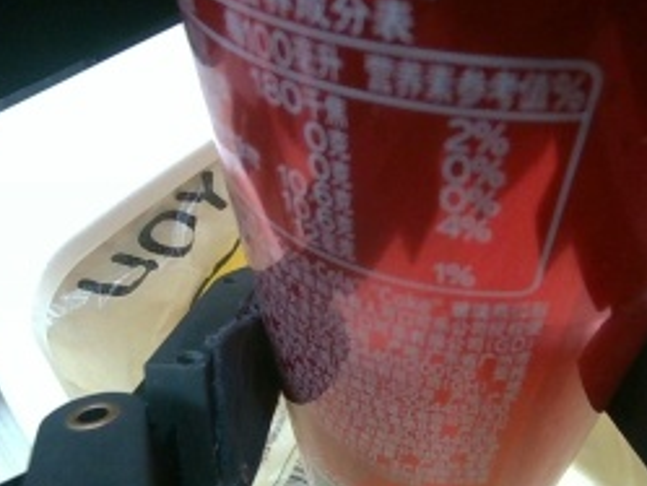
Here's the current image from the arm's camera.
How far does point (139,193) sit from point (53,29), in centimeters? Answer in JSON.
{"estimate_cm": 132}

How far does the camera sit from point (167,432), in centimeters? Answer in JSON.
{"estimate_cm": 7}

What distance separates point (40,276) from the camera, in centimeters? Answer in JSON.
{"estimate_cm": 13}

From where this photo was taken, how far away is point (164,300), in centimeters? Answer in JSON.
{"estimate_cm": 16}

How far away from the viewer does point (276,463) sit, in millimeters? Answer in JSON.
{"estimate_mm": 230}

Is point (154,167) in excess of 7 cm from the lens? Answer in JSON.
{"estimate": true}

